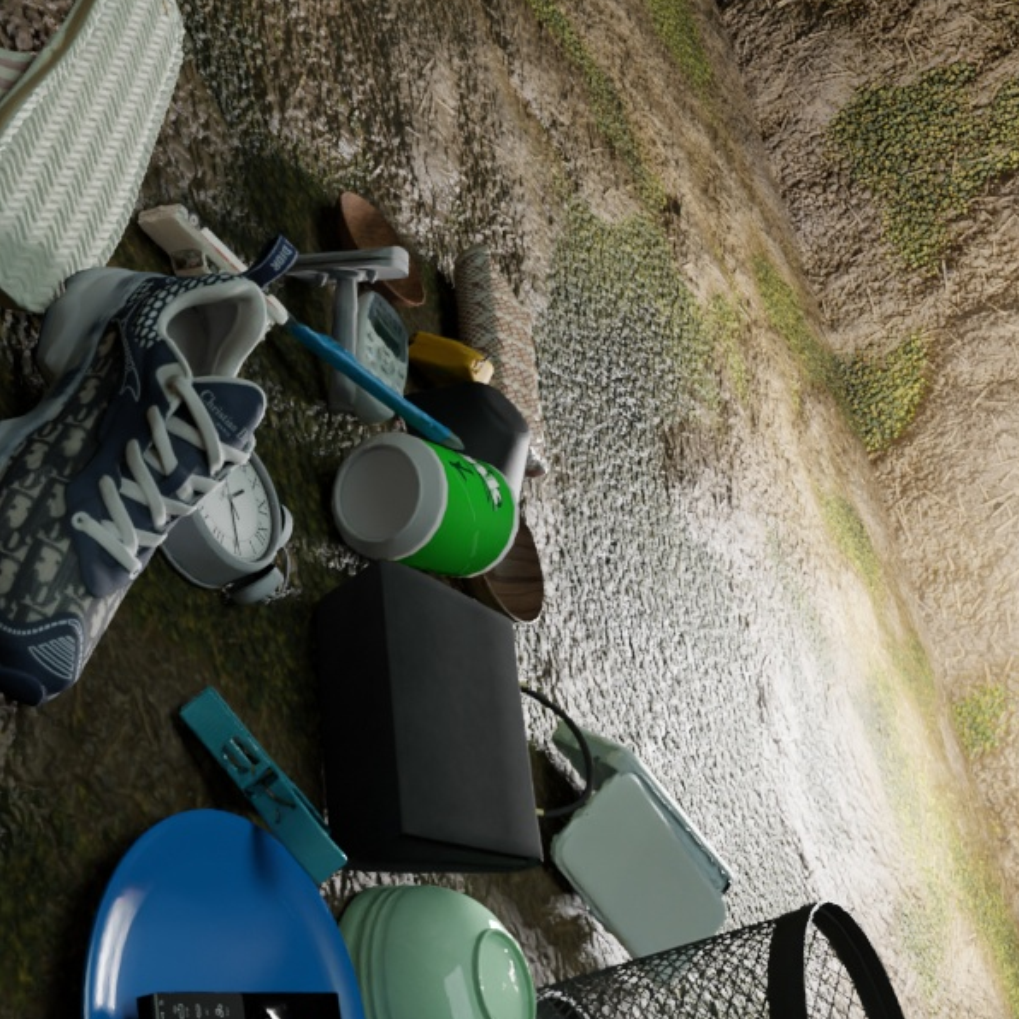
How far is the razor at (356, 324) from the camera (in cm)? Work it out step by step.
Edges: (369, 248), (369, 424)
Actual span across the line of sight: about 12.5 cm
Span in the image = 424 - 248 = 176 px
Focal length: about 1570 px
Depth = focal length * actual span / span in the image = 1570 * 12.5 / 176 = 111.5 cm
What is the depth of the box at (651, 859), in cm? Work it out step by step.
Edges: (587, 741), (725, 915)
Actual span across the line of sight: about 17.8 cm
Span in the image = sqrt((725 - 587)^2 + (915 - 741)^2) = 222 px
Depth = focal length * actual span / span in the image = 1570 * 17.8 / 222 = 125.9 cm
